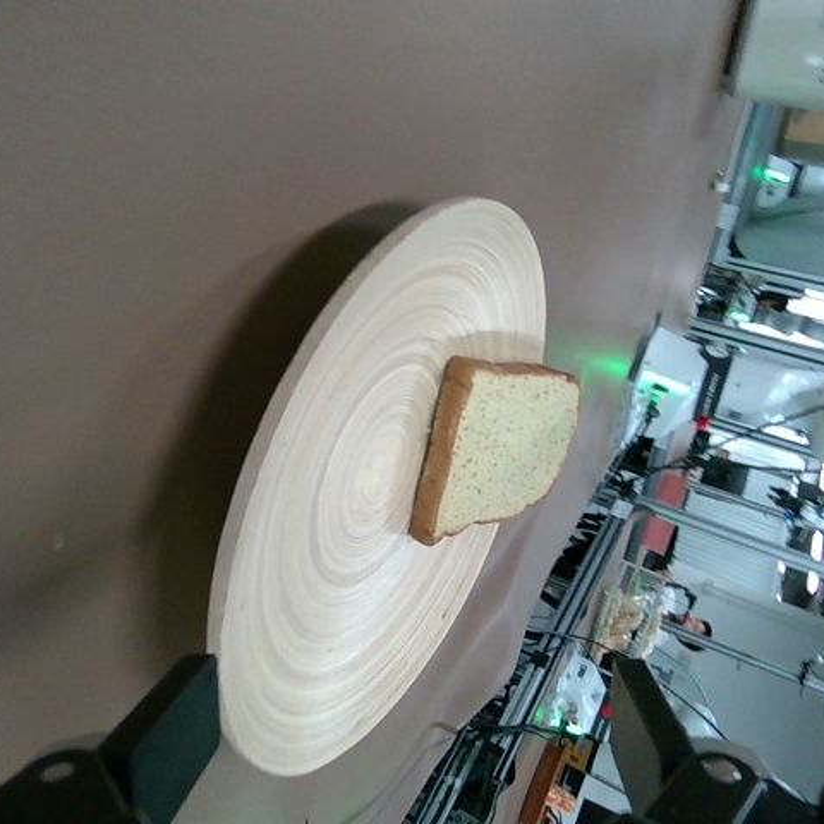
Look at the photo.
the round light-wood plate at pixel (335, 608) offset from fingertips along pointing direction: 18.8 centimetres.
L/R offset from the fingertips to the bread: Right by 3.9 centimetres.
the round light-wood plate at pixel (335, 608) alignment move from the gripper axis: Left by 5.7 centimetres; down by 5.6 centimetres.
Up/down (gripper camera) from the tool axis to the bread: Up.
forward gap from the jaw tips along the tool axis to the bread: 25.9 centimetres.
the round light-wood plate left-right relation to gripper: Left.
